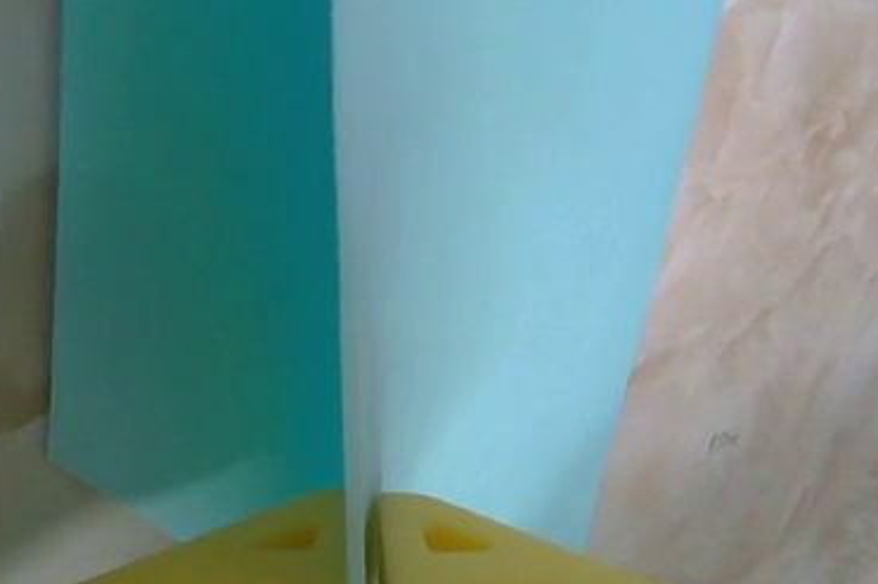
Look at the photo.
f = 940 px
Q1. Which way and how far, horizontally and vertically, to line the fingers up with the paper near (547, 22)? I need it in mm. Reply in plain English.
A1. Translate 22 millimetres right and 40 millimetres up.

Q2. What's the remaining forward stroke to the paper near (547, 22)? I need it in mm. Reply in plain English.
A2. 46 millimetres along the approach axis.

